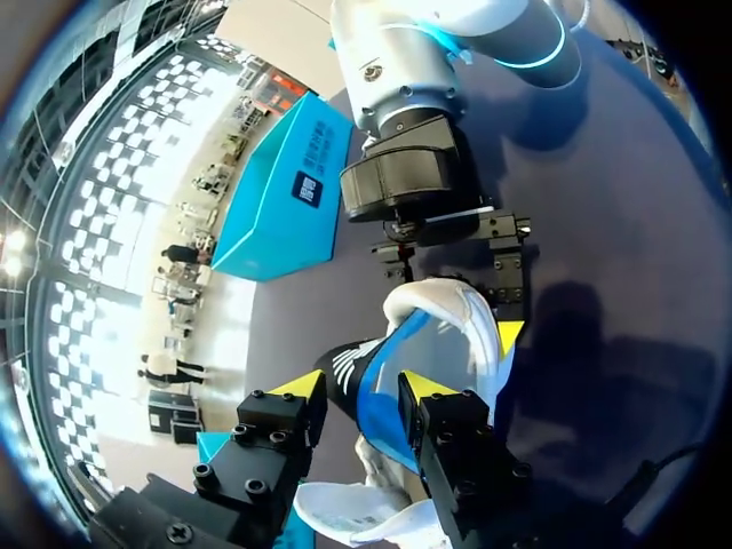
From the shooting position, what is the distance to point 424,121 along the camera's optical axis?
0.131 meters

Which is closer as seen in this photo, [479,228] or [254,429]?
[254,429]

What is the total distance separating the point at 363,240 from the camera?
14.02 inches

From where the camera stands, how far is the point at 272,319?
49.6 centimetres

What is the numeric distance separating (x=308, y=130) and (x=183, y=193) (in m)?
7.543

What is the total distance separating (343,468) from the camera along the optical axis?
0.267 m

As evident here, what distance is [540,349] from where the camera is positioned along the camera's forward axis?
163 mm

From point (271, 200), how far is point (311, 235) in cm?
8.5

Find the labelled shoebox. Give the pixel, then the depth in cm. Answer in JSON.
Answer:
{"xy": [287, 195], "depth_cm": 34.4}

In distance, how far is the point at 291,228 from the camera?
1.129ft

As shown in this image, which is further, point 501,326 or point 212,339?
point 212,339

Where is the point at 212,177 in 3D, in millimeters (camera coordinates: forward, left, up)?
(5885, 4657, 3155)

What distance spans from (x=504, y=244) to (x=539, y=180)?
0.138 m

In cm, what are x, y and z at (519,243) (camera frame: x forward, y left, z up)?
(13.1, -10.0, 2.4)

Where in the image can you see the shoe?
(458,326)

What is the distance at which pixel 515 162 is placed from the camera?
0.699 feet

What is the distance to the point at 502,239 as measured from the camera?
5.31 inches

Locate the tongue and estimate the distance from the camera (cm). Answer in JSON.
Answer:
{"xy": [349, 371], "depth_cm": 11.8}

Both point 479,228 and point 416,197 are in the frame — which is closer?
point 416,197

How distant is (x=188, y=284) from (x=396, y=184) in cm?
675.1
